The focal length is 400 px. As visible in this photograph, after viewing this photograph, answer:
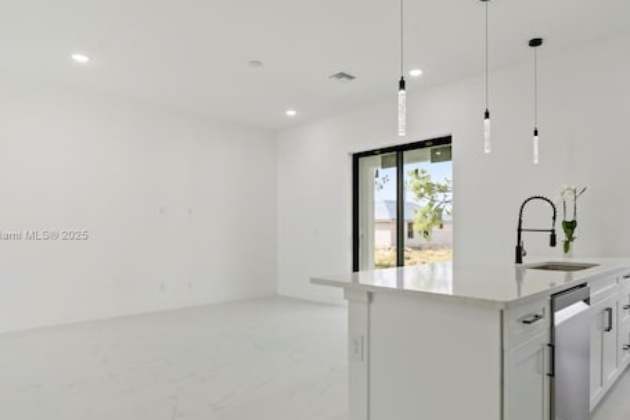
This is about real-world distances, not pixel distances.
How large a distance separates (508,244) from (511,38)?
2.01 metres

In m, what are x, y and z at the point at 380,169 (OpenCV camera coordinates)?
(0.97, -0.57, 5.88)

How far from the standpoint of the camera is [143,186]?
592cm

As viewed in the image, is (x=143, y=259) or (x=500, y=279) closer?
(x=500, y=279)

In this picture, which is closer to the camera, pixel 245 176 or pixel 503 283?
pixel 503 283

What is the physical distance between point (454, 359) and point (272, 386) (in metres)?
1.88

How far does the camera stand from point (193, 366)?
136 inches

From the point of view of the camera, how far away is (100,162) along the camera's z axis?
5.60 metres

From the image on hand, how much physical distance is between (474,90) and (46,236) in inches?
209

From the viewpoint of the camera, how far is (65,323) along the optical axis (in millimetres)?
5140

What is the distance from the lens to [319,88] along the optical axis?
201 inches

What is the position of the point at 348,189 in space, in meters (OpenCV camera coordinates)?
(0.52, -0.30, 6.06)

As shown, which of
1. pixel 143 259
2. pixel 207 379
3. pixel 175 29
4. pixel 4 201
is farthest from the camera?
pixel 143 259

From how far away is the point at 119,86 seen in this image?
5234 mm

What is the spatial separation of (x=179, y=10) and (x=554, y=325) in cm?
343

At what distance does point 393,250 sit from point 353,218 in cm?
81

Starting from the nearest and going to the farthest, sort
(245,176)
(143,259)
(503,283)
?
(503,283) < (143,259) < (245,176)

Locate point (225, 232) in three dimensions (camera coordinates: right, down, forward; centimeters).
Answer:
(-140, 37, 662)

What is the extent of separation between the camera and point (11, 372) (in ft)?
11.4

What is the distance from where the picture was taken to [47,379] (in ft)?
10.8

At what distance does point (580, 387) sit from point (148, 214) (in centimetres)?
552

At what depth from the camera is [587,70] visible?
145 inches
